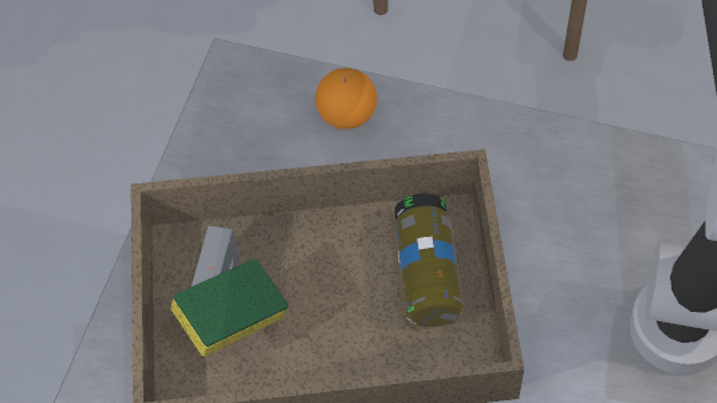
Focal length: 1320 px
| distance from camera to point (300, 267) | 1.44 metres. |
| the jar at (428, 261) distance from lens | 1.37 metres. |
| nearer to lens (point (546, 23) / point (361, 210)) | Point (361, 210). |
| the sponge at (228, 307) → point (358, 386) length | 0.15 metres. |
